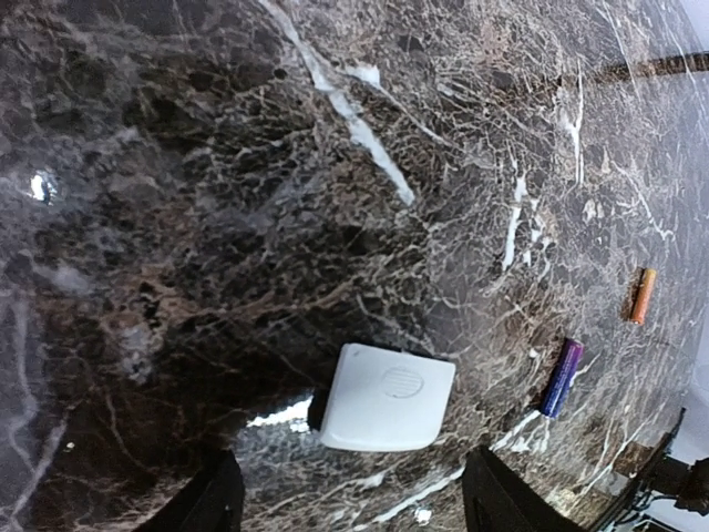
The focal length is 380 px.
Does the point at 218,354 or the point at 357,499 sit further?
the point at 357,499

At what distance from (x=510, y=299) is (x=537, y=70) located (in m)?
0.104

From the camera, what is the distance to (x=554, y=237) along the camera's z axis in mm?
158

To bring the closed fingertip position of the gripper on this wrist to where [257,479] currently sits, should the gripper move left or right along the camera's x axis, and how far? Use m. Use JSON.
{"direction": "left", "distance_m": 0.030}

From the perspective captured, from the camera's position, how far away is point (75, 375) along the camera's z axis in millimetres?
77

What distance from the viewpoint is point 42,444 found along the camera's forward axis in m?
0.073

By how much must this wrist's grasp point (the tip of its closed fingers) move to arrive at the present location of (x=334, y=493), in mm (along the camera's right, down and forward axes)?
(-7, 27, 28)

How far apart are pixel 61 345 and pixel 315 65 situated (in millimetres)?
100

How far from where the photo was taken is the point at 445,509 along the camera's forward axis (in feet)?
0.503

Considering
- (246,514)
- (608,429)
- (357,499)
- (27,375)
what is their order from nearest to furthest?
(27,375), (246,514), (357,499), (608,429)

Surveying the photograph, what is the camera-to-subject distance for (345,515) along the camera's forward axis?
0.124 m

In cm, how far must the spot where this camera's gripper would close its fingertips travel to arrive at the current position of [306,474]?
3.0

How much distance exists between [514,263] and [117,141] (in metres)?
0.144

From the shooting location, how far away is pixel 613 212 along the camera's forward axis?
0.621 feet

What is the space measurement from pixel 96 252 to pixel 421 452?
0.433ft

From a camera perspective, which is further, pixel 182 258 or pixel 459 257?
pixel 459 257

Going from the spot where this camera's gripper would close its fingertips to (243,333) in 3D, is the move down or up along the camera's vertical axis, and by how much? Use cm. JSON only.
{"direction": "up", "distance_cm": 3.7}

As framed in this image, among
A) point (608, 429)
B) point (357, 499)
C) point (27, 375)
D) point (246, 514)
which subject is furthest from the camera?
point (608, 429)

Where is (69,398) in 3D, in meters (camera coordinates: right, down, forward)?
(-0.072, 0.034, 0.077)

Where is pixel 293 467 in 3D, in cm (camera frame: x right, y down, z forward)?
(-1.7, 6.4, 11.1)

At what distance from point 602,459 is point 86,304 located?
0.384m

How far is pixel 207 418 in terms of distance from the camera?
0.096m

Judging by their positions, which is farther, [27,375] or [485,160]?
[485,160]

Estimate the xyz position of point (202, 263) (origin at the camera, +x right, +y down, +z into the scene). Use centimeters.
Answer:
(-3.6, -0.1, 9.0)

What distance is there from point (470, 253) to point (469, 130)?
0.044 metres

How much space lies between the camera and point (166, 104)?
0.080 meters

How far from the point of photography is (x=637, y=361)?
257mm
